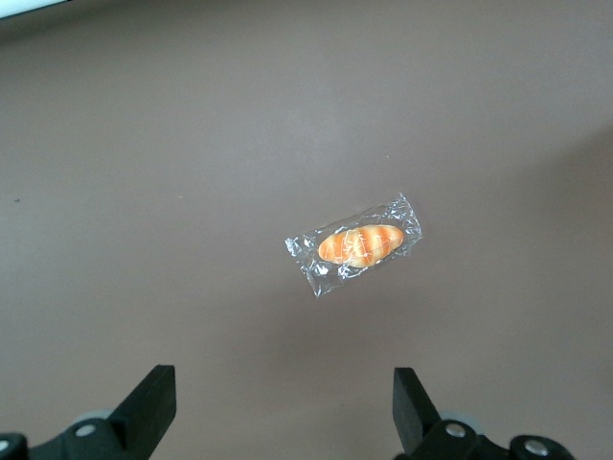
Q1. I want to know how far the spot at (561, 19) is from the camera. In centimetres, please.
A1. around 55.8 centimetres

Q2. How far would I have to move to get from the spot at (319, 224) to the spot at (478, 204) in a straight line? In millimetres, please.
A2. around 256 millimetres

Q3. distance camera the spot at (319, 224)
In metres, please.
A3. around 0.593 metres

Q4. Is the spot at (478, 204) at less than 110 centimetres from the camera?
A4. yep

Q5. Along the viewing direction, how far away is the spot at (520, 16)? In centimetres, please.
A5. around 55.8 centimetres

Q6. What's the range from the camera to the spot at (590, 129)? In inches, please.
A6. around 22.7 inches

